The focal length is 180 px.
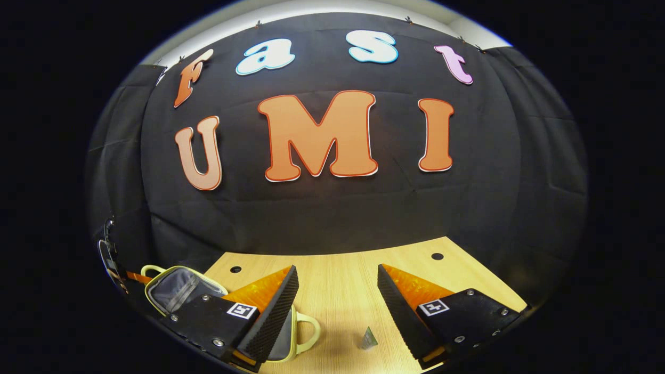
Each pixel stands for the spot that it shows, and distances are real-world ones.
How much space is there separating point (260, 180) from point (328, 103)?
0.35 metres

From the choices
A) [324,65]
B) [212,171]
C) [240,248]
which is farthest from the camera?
[240,248]

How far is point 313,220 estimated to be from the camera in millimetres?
597

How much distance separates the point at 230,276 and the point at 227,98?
0.77m

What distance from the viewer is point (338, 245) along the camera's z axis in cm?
64.7

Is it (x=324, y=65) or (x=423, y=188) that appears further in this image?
(x=423, y=188)

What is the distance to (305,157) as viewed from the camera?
50.6cm

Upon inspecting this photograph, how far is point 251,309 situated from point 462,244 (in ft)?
3.33

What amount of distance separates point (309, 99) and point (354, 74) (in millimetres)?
175

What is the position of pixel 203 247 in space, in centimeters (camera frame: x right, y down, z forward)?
(-64.7, 33.4, 62.0)

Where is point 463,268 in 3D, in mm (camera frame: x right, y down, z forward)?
(501, 344, 432)

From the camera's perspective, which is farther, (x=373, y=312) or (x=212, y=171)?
(x=212, y=171)

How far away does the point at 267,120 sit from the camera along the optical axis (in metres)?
0.46

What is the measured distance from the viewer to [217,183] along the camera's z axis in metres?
0.52

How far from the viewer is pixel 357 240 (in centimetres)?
63.9

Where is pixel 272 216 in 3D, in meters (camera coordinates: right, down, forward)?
(-0.220, 0.118, 0.586)

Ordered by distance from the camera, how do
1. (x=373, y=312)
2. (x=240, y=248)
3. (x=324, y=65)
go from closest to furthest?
(x=373, y=312) → (x=324, y=65) → (x=240, y=248)

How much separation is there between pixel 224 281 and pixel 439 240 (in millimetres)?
973

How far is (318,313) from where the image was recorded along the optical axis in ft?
1.20

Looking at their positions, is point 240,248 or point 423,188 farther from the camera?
point 240,248

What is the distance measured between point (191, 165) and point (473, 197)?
1217 millimetres

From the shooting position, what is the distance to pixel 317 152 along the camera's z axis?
50.1 centimetres

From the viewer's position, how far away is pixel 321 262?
62.7 cm
